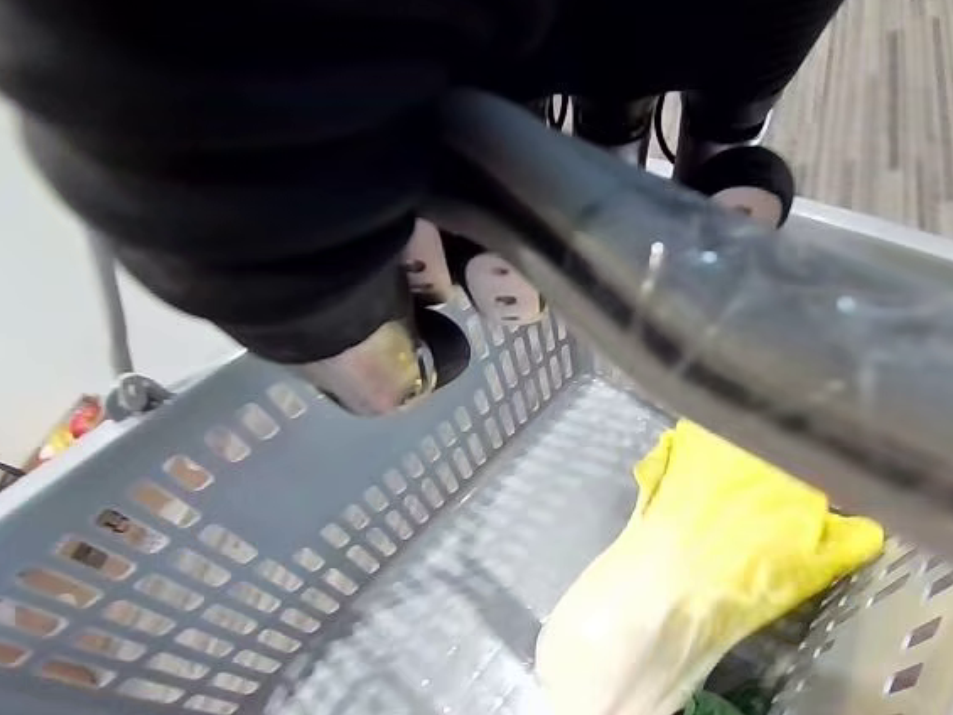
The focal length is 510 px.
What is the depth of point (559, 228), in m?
0.063
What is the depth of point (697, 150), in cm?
10.5
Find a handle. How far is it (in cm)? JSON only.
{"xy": [908, 395], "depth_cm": 5.2}
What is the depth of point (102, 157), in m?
0.050
